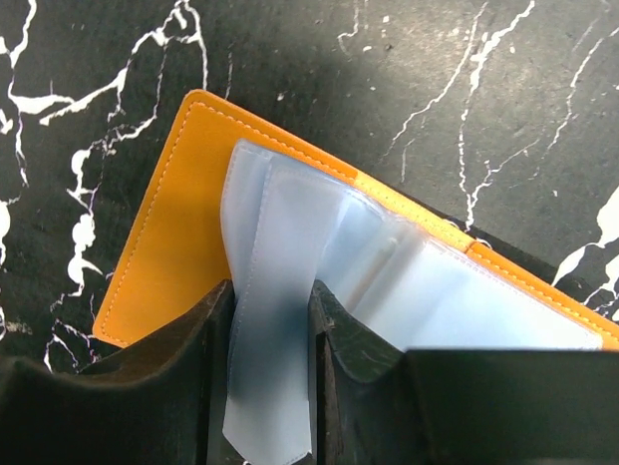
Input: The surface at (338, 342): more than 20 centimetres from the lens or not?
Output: no
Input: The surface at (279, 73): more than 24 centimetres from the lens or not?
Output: no
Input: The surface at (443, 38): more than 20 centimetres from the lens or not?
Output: no
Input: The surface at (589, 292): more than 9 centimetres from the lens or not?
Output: yes
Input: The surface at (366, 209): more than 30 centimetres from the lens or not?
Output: no
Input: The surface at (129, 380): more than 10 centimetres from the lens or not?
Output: no
